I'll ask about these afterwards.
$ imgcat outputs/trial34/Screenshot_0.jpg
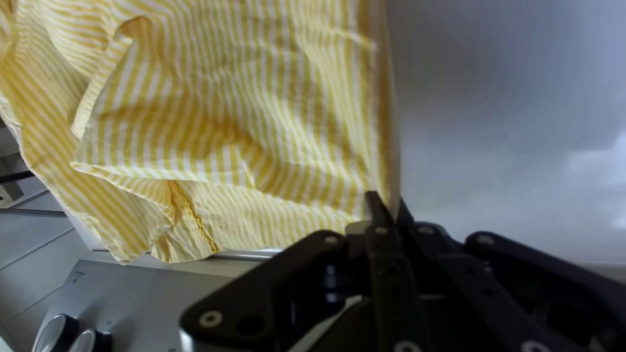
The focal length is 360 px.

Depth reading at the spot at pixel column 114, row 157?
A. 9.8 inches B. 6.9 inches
A.
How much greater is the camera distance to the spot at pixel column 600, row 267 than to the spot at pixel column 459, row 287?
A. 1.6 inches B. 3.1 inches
B.
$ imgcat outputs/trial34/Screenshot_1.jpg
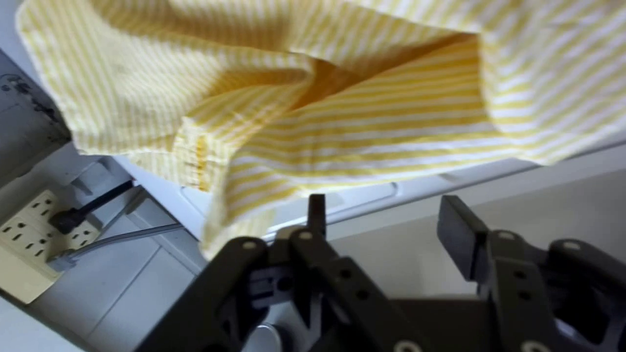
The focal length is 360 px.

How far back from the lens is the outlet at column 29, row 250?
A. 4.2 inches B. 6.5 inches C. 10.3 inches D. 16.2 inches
D.
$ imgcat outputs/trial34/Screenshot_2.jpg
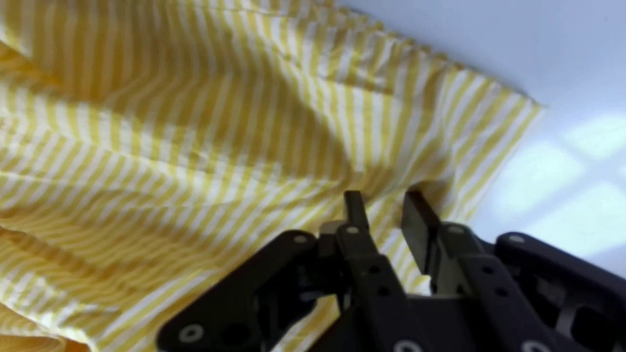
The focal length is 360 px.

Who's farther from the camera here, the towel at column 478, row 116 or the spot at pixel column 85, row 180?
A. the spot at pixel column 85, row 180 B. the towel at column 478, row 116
A.
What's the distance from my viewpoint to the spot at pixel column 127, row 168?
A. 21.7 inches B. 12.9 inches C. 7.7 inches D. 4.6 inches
C.
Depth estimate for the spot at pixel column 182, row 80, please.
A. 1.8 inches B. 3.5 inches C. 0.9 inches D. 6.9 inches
D.
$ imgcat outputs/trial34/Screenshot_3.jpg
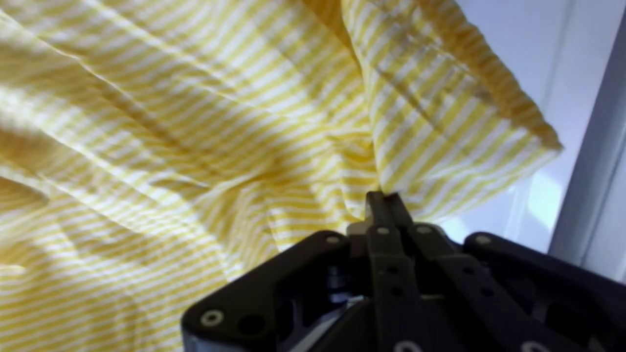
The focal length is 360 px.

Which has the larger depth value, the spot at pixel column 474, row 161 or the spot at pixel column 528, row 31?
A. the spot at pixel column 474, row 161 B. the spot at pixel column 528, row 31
B.
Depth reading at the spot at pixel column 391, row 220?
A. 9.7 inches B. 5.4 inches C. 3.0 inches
B.
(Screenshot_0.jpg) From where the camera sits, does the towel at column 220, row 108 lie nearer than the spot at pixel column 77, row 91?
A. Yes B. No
A.
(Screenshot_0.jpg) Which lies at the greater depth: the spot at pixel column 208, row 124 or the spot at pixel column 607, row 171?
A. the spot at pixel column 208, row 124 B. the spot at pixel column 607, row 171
A.
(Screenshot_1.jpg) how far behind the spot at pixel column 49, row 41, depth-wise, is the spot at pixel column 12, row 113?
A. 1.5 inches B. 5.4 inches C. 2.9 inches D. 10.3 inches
D.
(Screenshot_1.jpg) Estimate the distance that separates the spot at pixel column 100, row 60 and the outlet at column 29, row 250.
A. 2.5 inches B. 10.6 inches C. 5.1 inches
B.
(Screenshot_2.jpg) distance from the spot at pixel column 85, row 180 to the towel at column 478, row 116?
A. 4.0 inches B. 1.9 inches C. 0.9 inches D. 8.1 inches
D.
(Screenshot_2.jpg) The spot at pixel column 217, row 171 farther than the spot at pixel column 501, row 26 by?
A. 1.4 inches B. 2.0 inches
A.
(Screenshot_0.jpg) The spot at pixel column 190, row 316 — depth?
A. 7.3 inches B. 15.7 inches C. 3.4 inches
C.
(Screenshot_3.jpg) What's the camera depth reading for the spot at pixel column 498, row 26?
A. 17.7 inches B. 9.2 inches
B.
